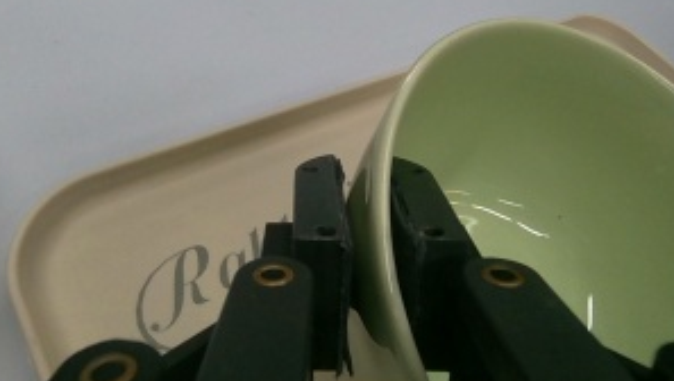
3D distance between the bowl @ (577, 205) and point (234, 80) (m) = 0.151
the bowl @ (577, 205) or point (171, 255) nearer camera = bowl @ (577, 205)
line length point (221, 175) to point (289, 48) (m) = 0.089
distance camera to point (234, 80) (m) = 0.222
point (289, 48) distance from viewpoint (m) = 0.245
